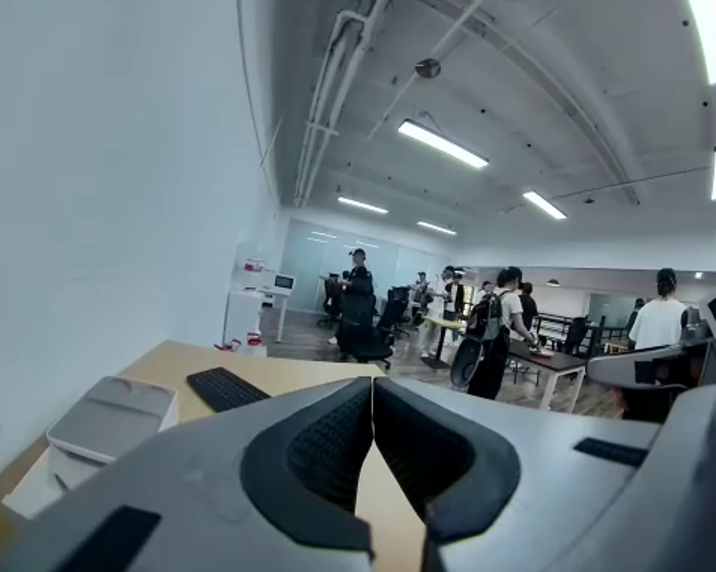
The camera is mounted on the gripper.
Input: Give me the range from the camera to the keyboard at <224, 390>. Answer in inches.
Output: Its depth is about 23.6 in.
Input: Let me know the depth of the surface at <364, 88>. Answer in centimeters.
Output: It's roughly 228.2 cm from the lens.
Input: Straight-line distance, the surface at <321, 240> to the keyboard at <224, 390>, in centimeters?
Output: Looks like 460.3 cm.
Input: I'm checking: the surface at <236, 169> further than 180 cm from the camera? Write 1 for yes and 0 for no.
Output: 0
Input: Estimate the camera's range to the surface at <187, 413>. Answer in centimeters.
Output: Depth: 47.4 cm.
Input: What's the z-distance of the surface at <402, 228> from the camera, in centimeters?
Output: Close to 511.5 cm.
